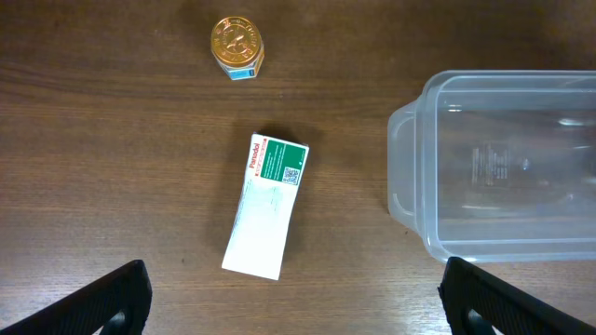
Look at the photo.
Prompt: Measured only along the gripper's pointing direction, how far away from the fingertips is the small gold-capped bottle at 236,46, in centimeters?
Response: 19 cm.

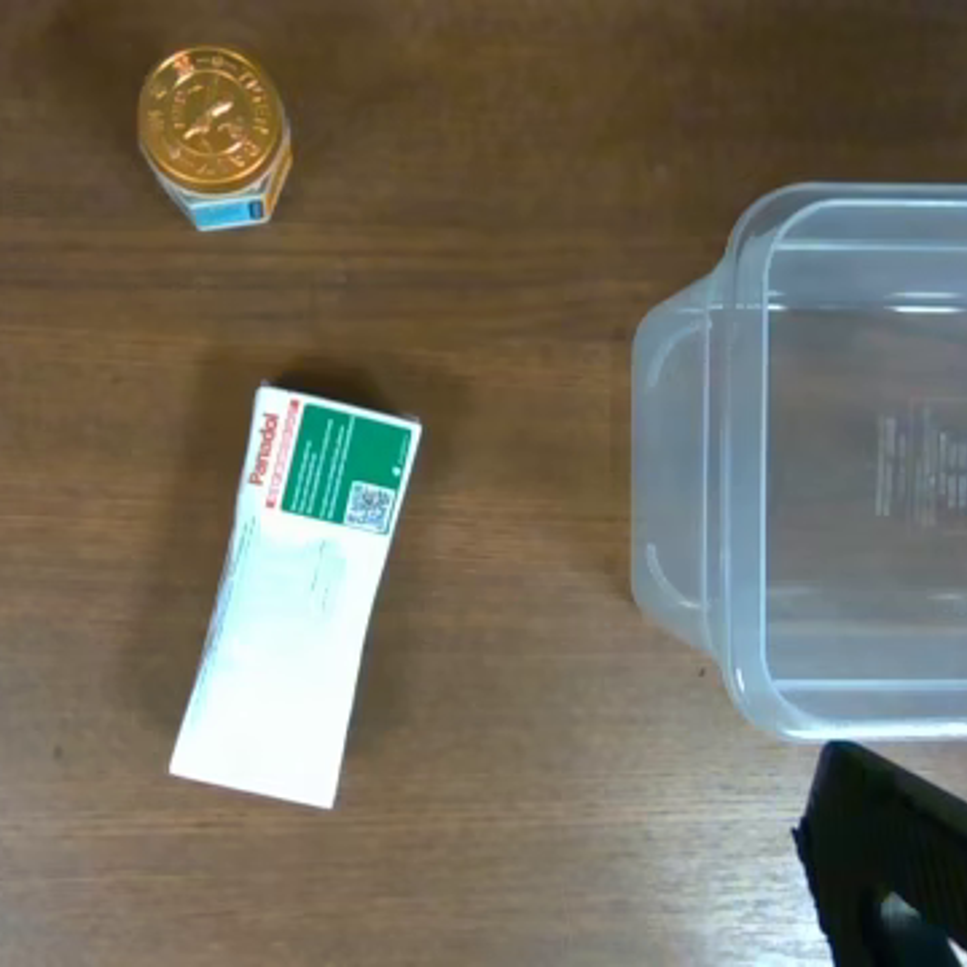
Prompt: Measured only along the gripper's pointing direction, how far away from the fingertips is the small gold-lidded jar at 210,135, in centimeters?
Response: 19 cm.

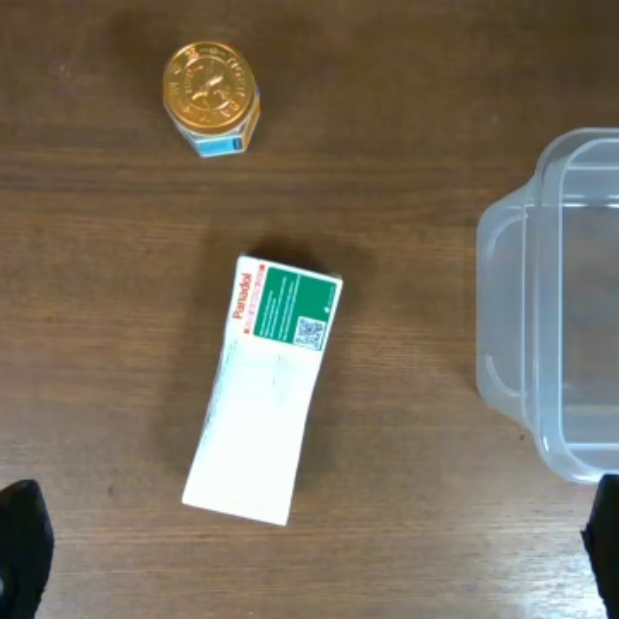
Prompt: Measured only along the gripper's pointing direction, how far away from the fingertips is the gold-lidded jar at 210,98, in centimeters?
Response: 19 cm.

